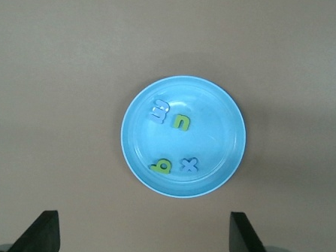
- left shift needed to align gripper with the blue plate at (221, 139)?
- No
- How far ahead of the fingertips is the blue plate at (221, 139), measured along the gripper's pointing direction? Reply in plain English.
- Measured along the approach axis, the fingertips are short of the blue plate at (221, 139) by 320 millimeters.
